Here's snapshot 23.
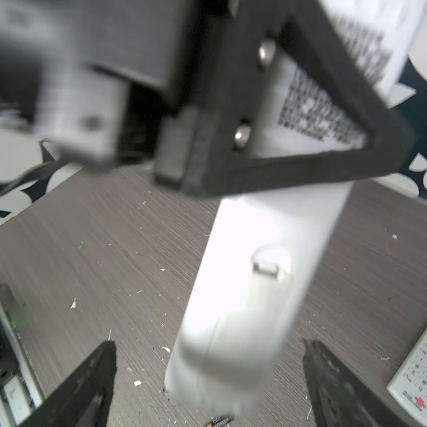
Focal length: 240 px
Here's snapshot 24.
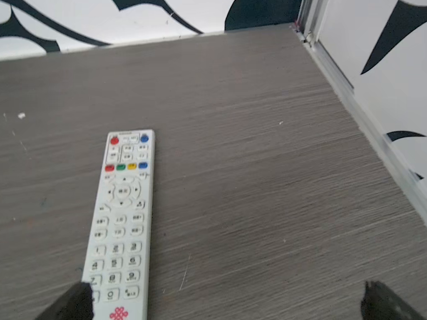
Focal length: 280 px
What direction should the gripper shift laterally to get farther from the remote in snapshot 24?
Right
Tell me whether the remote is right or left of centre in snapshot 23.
Right
